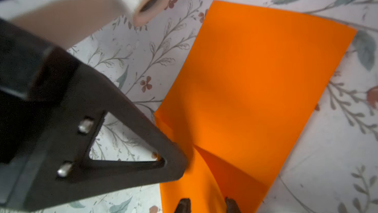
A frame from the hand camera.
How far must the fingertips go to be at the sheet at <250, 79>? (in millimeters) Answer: 80 mm
